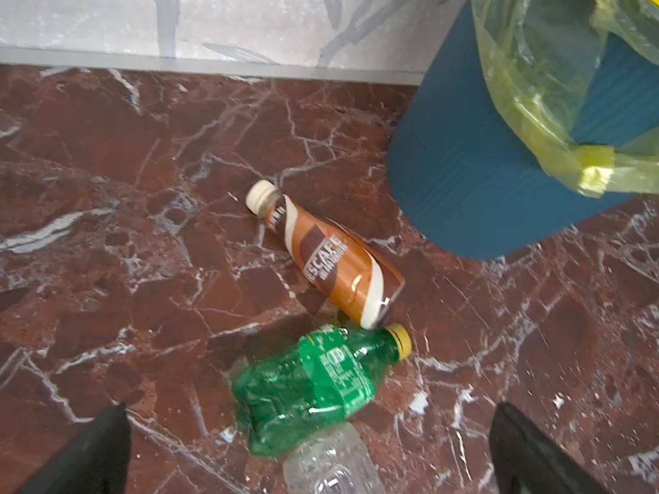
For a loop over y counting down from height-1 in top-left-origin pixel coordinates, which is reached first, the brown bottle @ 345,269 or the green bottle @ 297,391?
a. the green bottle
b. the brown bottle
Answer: a
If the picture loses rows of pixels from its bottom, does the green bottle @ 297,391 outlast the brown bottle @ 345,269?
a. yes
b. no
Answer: b
